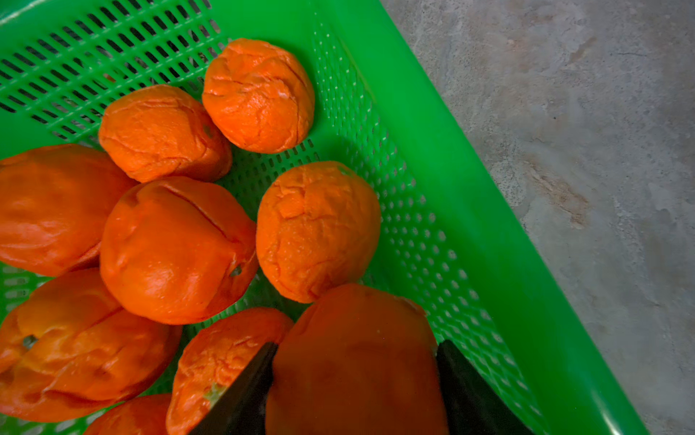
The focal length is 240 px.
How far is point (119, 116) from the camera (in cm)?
13.3
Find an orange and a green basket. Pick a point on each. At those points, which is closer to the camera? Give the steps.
Orange: pixel (259, 91), depth ≈ 13.6 cm
Green basket: pixel (457, 257), depth ≈ 8.9 cm
Compare the depths: 8.9 < 13.6
Closer: green basket
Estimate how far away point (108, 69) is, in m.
0.149
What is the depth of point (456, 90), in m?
0.190
